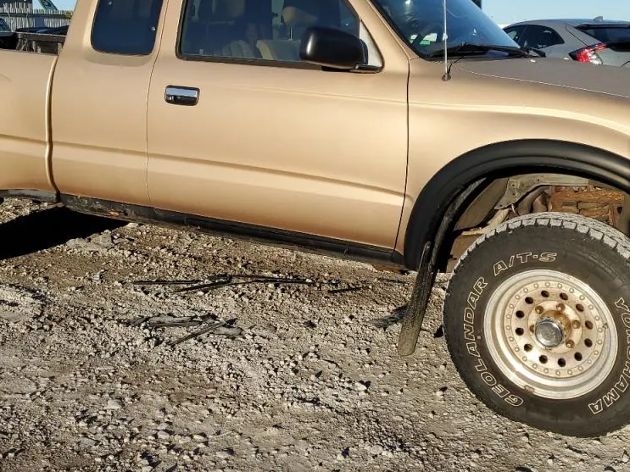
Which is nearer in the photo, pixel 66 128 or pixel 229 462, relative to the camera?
pixel 229 462

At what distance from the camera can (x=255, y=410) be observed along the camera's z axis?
3304mm

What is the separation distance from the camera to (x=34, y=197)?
456cm

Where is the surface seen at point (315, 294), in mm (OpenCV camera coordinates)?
(4, 333, 4704)

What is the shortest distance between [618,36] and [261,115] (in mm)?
7590

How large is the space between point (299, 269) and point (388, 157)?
185cm

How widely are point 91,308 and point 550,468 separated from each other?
2.51 m

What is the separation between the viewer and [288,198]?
3715mm

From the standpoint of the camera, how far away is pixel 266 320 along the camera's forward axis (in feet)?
14.0

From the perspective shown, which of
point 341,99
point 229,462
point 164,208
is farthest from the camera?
point 164,208

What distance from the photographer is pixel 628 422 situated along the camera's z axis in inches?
120

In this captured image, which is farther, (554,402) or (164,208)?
(164,208)

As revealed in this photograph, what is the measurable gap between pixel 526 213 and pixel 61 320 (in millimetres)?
2386

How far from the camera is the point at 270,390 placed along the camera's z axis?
3488mm

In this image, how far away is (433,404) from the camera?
3.42 metres

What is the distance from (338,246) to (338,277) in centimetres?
135

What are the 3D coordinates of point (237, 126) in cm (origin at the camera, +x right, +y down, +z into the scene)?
(-36, -51, 377)

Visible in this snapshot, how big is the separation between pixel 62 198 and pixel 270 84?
1550 mm

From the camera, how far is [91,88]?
418 centimetres

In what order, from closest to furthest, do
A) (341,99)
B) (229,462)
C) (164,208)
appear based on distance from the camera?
1. (229,462)
2. (341,99)
3. (164,208)

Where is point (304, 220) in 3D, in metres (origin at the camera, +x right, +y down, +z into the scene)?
(-0.05, -0.07, 3.73)

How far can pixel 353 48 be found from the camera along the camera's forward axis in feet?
11.1

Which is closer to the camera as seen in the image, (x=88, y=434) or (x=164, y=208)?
(x=88, y=434)
